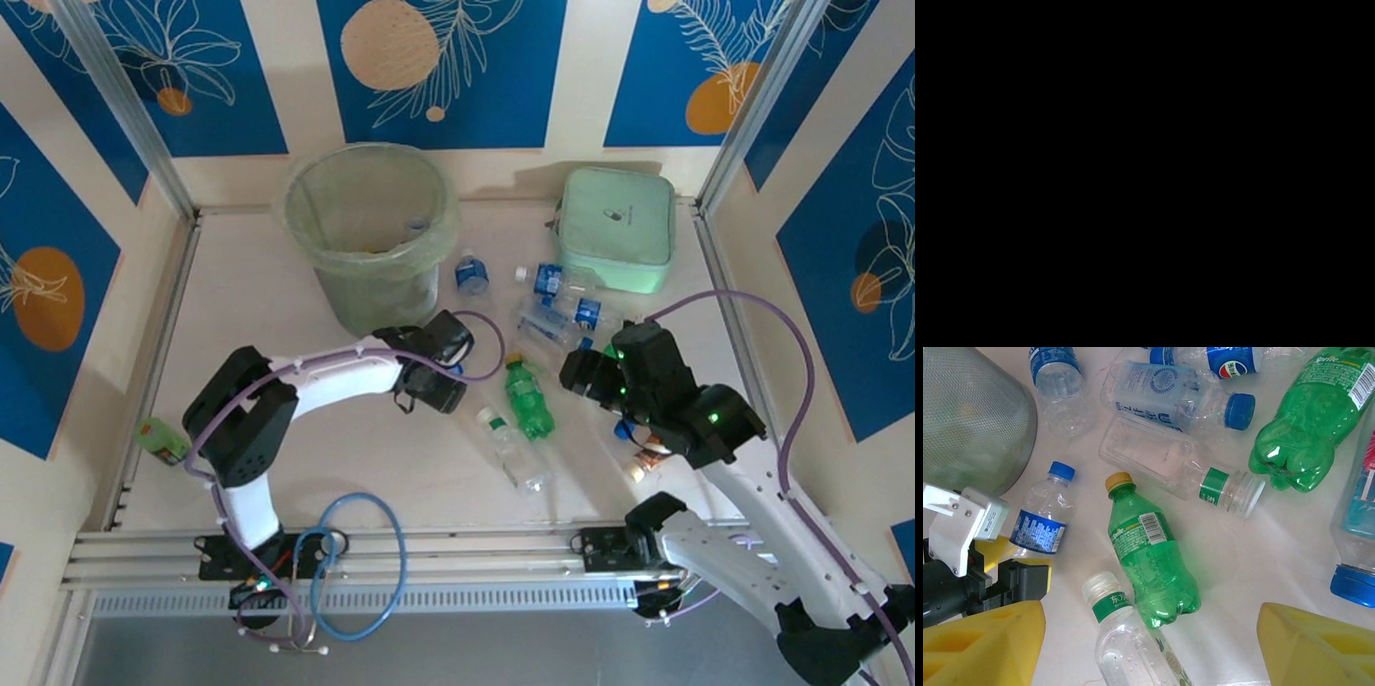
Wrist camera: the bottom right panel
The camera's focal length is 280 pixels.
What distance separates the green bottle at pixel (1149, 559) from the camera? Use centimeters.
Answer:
Looks like 25.2 centimeters.
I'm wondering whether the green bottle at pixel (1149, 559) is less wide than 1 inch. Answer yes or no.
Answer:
no
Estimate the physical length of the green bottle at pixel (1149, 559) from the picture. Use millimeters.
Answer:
Somewhere around 156 millimeters.
